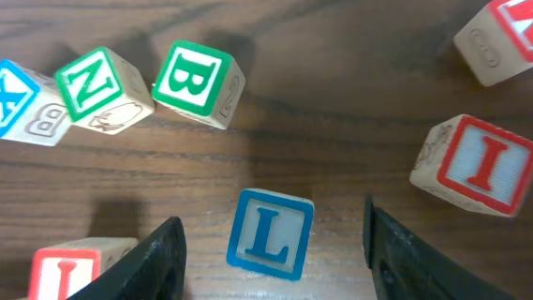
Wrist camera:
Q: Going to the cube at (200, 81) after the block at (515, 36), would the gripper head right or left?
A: Left.
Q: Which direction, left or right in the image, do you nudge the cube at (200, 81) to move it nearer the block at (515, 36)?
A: Right.
